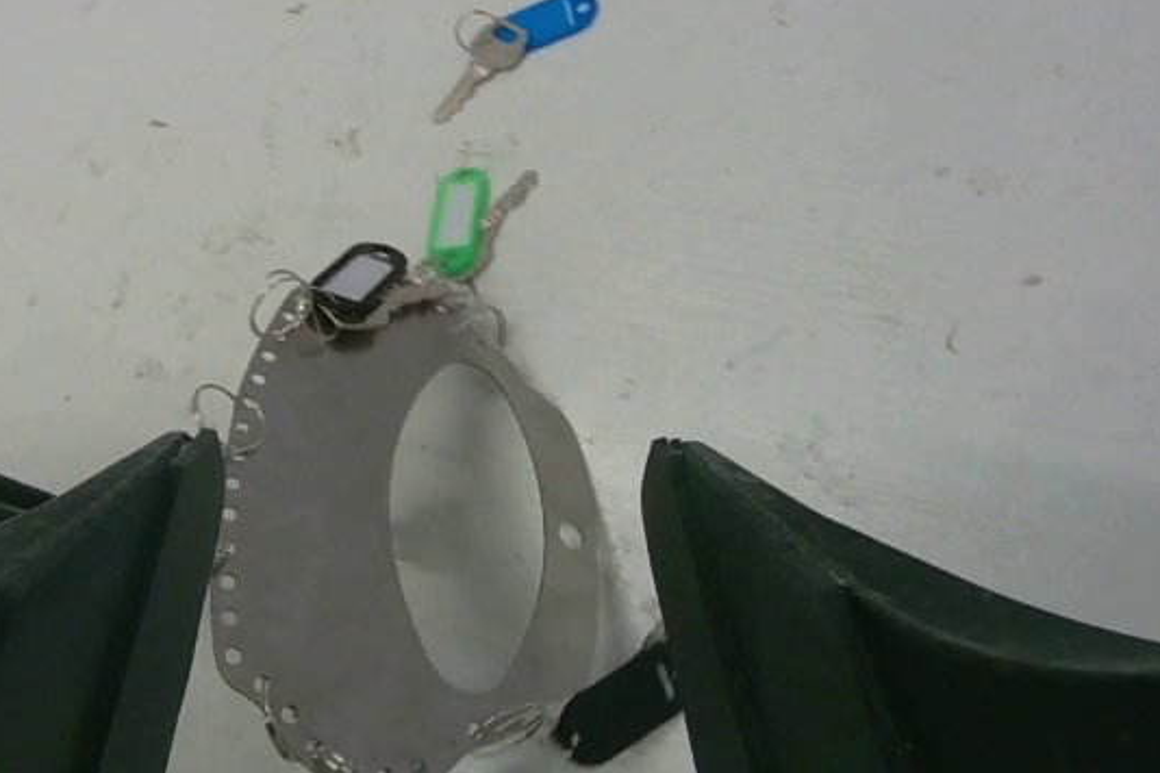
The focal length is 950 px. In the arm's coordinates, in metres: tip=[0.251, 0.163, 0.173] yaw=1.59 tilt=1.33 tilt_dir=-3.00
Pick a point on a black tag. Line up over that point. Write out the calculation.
Black tag: pixel (613, 715)
Going straight down, the gripper lands at: (681, 605)
Offset right in the picture ≈ -0.023 m
Offset up in the picture ≈ -0.031 m
Picture right, in the arm's axes = (cos(yaw), sin(yaw)) = (cos(1.59), sin(1.59)) = (-0.019, 1.000)
Picture up, in the arm's axes = (-sin(yaw), cos(yaw)) = (-1.000, -0.019)
Move = offset right * picture right + offset up * picture up = -0.023 * (-0.019, 1.000) + (-0.031) * (-1.000, -0.019) = (0.031, -0.022) m
Target = tip + move = (0.251, 0.163) + (0.031, -0.022) = (0.282, 0.141) m
Distance to move = sqrt(0.031^2 + (-0.022)^2) = 0.038 m
Lined up to begin with (within 0.02 m)? 0.038 >= 0.02, so no
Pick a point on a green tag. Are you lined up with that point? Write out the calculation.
Green tag: pixel (459, 209)
Going straight down, the gripper lands at: (681, 605)
Offset right in the picture ≈ -0.073 m
Offset up in the picture ≈ 0.159 m
Picture right, in the arm's axes = (cos(yaw), sin(yaw)) = (cos(1.59), sin(1.59)) = (-0.019, 1.000)
Picture up, in the arm's axes = (-sin(yaw), cos(yaw)) = (-1.000, -0.019)
Move = offset right * picture right + offset up * picture up = -0.073 * (-0.019, 1.000) + 0.159 * (-1.000, -0.019) = (-0.158, -0.076) m
Target = tip + move = (0.251, 0.163) + (-0.158, -0.076) = (0.093, 0.087) m
Distance to move = sqrt((-0.158)^2 + (-0.076)^2) = 0.175 m
Lined up (within 0.02 m)? 0.175 >= 0.02, so no
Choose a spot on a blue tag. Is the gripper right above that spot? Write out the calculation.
Blue tag: pixel (561, 16)
Going straight down, the gripper lands at: (681, 605)
Offset right in the picture ≈ -0.025 m
Offset up in the picture ≈ 0.240 m
Picture right, in the arm's axes = (cos(yaw), sin(yaw)) = (cos(1.59), sin(1.59)) = (-0.019, 1.000)
Picture up, in the arm's axes = (-sin(yaw), cos(yaw)) = (-1.000, -0.019)
Move = offset right * picture right + offset up * picture up = -0.025 * (-0.019, 1.000) + 0.240 * (-1.000, -0.019) = (-0.240, -0.030) m
Target = tip + move = (0.251, 0.163) + (-0.240, -0.030) = (0.011, 0.133) m
Distance to move = sqrt((-0.240)^2 + (-0.030)^2) = 0.242 m
Lined up (within 0.02 m)? 0.242 >= 0.02, so no
